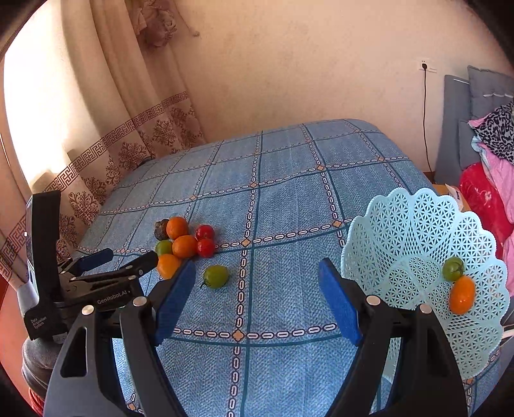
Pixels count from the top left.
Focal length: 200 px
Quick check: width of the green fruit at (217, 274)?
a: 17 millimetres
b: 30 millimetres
b
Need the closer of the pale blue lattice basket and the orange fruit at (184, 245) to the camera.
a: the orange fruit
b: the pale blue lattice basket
b
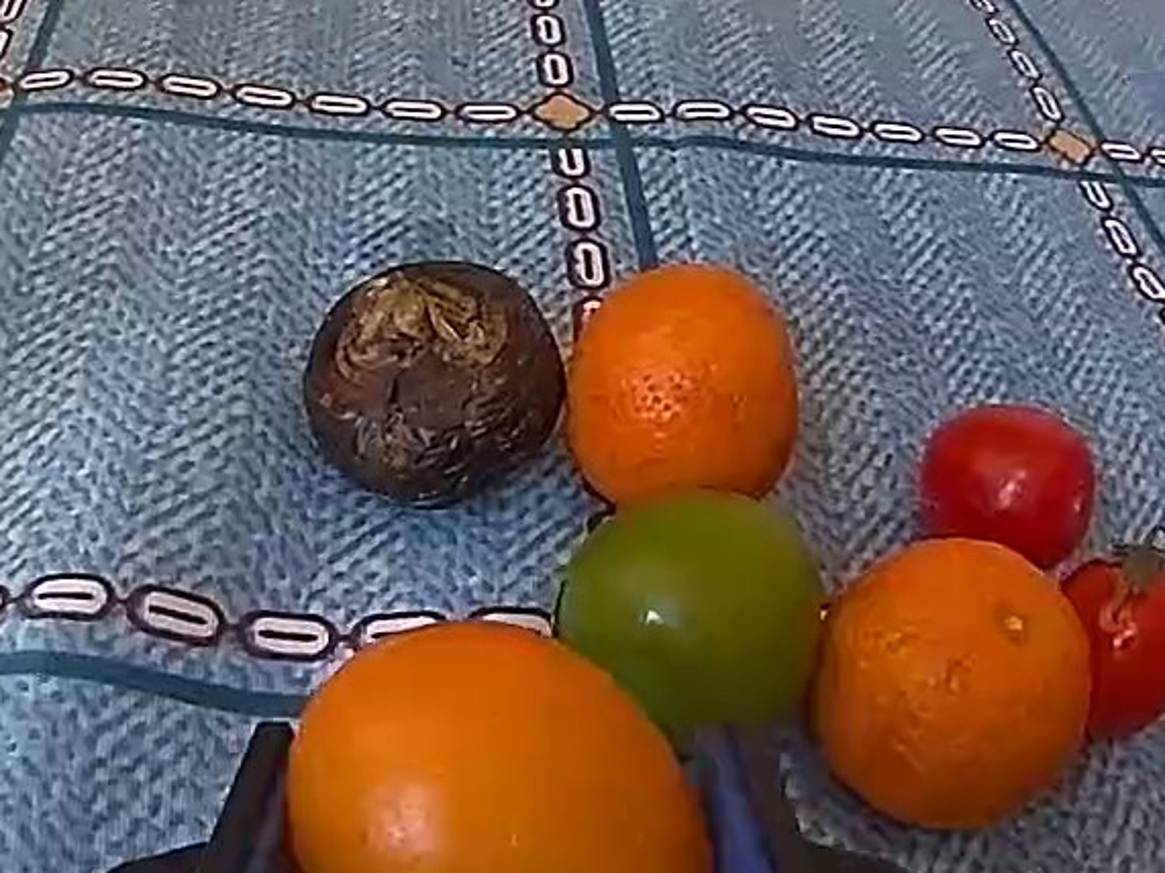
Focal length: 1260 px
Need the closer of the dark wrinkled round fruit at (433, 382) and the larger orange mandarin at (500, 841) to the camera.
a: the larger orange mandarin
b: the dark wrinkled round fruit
a
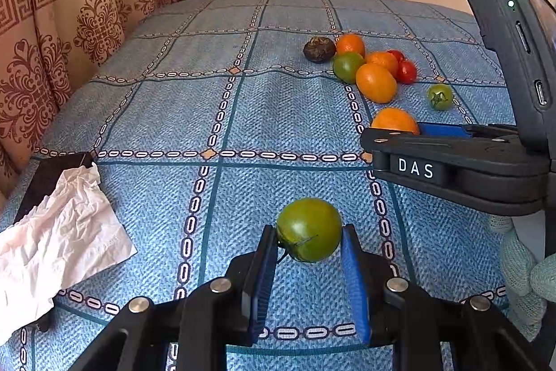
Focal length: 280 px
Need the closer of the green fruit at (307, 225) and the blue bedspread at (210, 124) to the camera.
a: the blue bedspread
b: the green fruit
b
